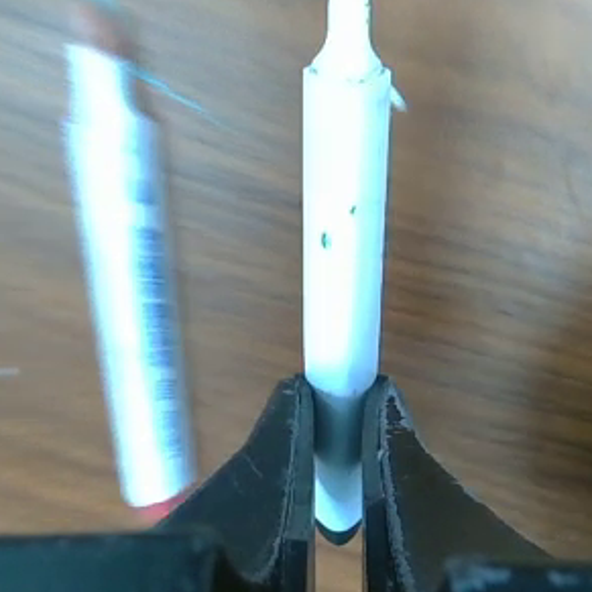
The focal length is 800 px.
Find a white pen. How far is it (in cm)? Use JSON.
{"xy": [346, 78], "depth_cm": 10.9}
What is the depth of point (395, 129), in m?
0.159
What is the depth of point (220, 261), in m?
0.173
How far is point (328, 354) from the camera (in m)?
0.132
